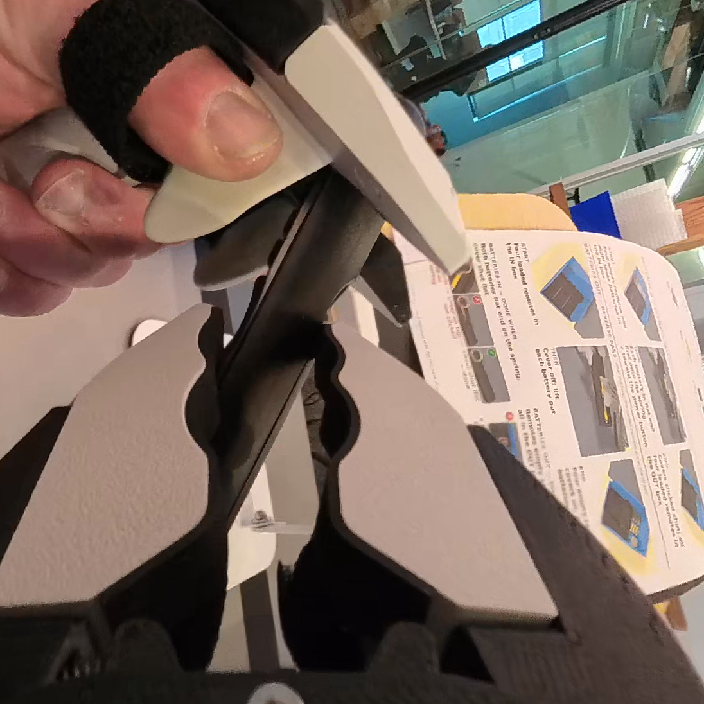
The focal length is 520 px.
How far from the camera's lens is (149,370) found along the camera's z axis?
0.099 m

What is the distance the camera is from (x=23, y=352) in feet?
0.956

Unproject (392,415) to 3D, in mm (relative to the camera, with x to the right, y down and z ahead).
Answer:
(6, 12, 96)

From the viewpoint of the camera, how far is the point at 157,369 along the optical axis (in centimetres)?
10.0

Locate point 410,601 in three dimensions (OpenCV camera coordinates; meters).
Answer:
(0.007, 0.031, 0.067)

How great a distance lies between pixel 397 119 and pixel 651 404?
1.416ft

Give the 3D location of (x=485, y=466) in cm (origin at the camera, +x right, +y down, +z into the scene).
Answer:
(2.1, 1.9, 8.8)

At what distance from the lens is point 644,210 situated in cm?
153.5

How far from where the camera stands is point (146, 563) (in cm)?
6.3

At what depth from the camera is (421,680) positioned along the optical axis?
0.054 m

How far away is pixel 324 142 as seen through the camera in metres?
0.114

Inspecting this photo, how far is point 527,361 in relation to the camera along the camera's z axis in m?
0.410

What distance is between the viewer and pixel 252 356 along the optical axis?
0.123m
